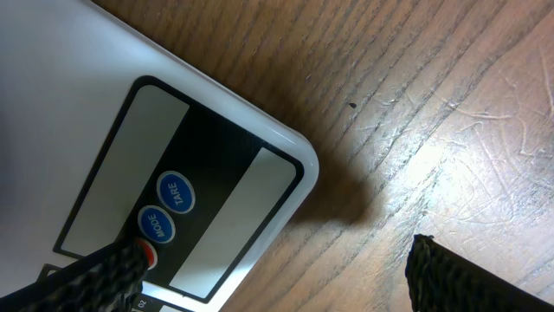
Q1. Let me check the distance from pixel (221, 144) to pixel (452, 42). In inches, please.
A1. Estimated: 3.3 inches.

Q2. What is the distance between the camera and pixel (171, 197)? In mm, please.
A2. 87 millimetres.

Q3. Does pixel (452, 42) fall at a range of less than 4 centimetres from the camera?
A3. no

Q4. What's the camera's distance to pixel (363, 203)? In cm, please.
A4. Somewhere near 11.3 centimetres.

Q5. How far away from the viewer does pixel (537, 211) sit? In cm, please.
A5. Depth: 11.7 centimetres.

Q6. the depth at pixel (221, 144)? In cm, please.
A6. Around 8.3 centimetres.

